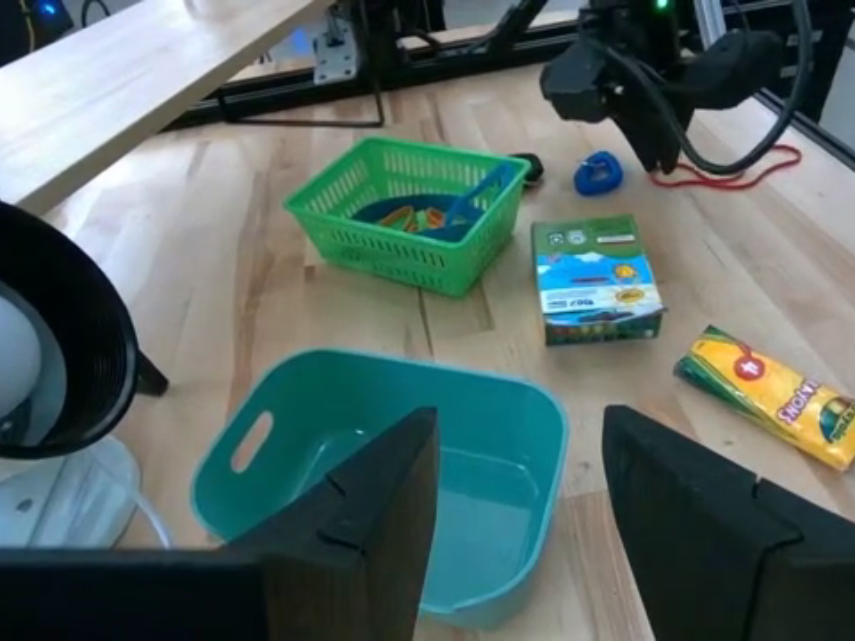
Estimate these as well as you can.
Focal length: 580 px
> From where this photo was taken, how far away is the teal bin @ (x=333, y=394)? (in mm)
About 308 mm from the camera.
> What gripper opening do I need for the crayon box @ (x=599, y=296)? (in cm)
I'd say 7.2 cm.
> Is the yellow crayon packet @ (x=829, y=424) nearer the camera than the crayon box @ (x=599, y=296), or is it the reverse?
Going with the yellow crayon packet.
